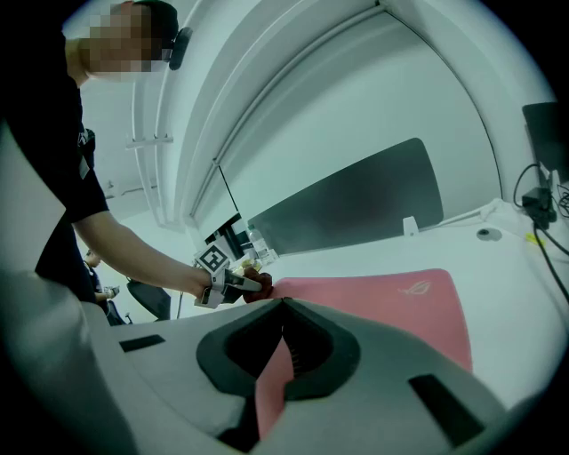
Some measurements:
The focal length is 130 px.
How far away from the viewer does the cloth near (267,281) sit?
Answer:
14.7 inches
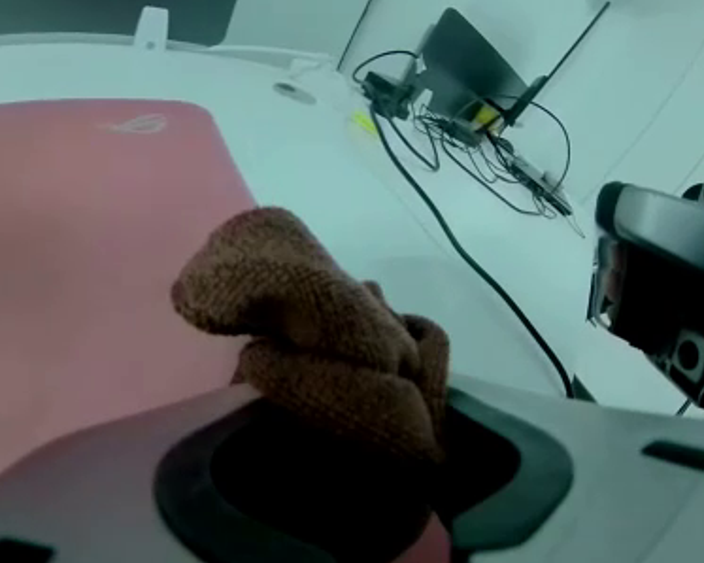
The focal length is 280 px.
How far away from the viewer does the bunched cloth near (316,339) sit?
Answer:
2.8 inches
